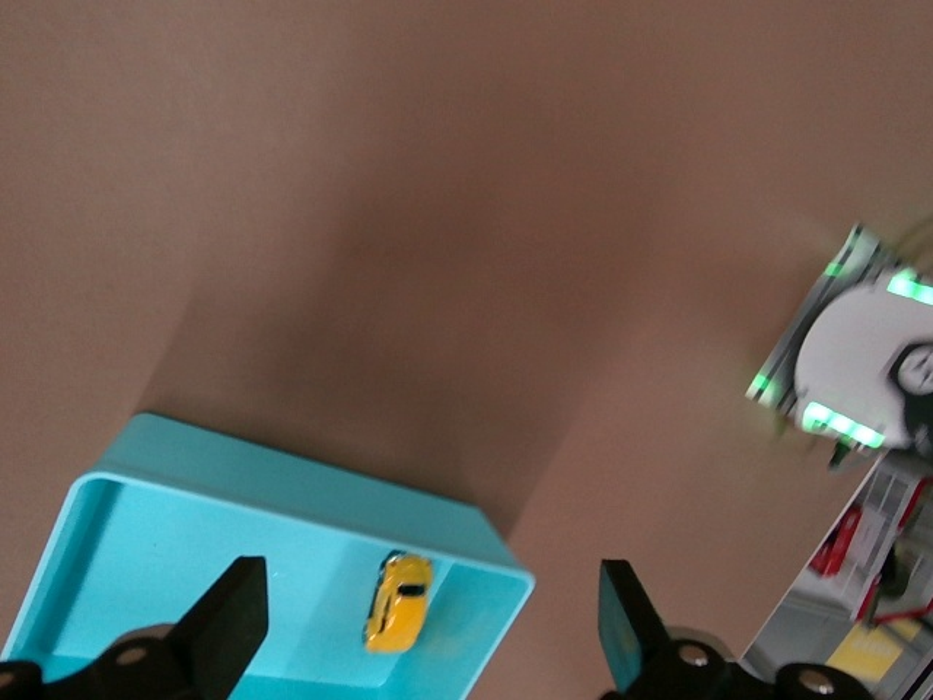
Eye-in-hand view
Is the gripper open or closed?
The gripper is open, with its two fingers spread well apart.
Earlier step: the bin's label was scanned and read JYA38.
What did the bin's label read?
The bin's label read JYA38.
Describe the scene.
A light blue bin with a small yellow toy car inside sits on a plain brown surface. At the right is a white rounded device with glowing green lights, above a grey area holding some red and yellow items. Two black gripper fingers reach in from the bottom edge.
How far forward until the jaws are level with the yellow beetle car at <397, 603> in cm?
31
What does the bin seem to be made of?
It seems to be made of plastic.
